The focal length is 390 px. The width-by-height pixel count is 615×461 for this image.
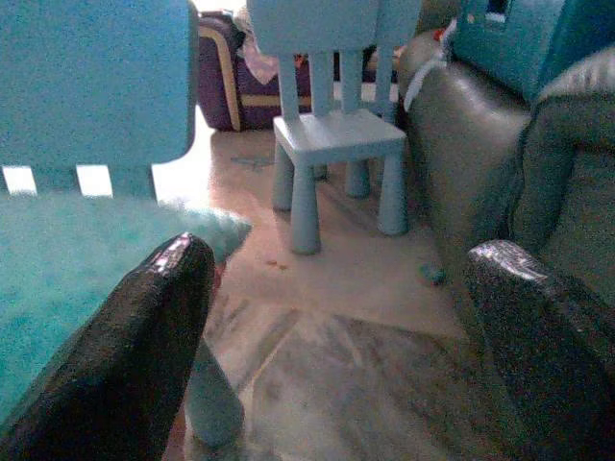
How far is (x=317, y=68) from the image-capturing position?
113.0 cm

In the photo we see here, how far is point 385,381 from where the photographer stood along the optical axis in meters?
0.736

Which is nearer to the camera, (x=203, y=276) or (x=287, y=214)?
(x=203, y=276)

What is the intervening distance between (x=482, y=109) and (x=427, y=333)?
45.6 cm

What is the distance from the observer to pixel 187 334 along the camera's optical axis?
0.272 ft

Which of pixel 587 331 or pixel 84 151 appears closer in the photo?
pixel 587 331

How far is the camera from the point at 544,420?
0.243 ft

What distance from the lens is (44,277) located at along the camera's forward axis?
247 mm

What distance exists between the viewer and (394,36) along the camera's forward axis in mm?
1142

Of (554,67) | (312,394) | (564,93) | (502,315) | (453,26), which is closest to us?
(502,315)

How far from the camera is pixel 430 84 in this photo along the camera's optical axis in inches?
38.04

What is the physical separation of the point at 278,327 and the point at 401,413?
0.306 m

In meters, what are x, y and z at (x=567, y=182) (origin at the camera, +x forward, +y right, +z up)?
(0.414, 0.274, 0.047)

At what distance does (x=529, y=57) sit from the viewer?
0.553 metres

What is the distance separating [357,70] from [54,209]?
1070 millimetres

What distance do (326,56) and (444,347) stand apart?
828 millimetres

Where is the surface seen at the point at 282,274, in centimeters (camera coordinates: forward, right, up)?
(100.3, -6.6, -12.1)

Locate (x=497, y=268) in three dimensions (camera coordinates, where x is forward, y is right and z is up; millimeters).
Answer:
(87, 42, -9)

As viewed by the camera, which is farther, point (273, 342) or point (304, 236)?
point (304, 236)

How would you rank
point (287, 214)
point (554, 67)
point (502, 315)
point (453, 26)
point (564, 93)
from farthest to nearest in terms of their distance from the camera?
point (287, 214), point (453, 26), point (554, 67), point (564, 93), point (502, 315)

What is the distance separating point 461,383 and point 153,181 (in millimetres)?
637

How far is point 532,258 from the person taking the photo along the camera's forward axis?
84mm

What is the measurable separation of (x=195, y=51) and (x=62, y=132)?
169 millimetres
